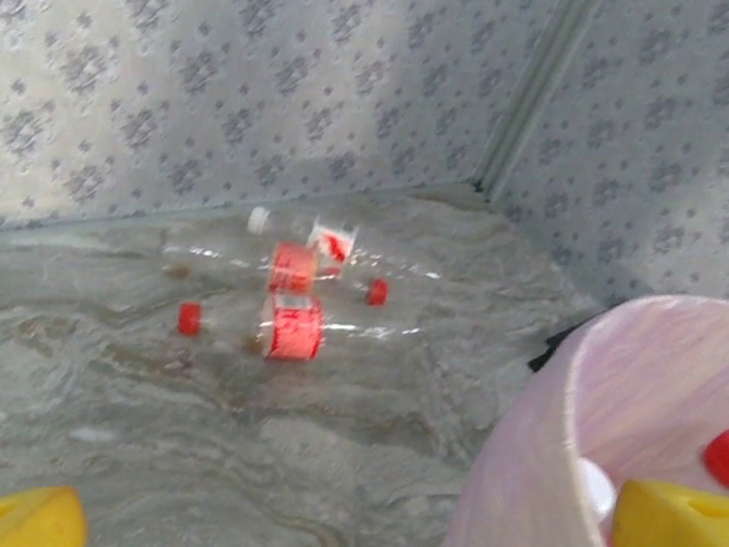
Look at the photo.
I'd like the distance from the camera to pixel column 112, row 69. Measure in millimetres.
561
Pixel column 335, row 307 to pixel column 16, row 346, how far (millimetres)?
313
Is pixel column 443, row 34 at less than 410 millimetres from the camera? (Y/N)
N
Work out how far pixel column 16, row 346 is from the camera's viewpoint. Measure in millimetres.
479
Give me the range from the camera to pixel column 166, row 380. Measure in millimetres.
502
How far back from the lens is pixel column 294, row 389 (millimetres)?
540
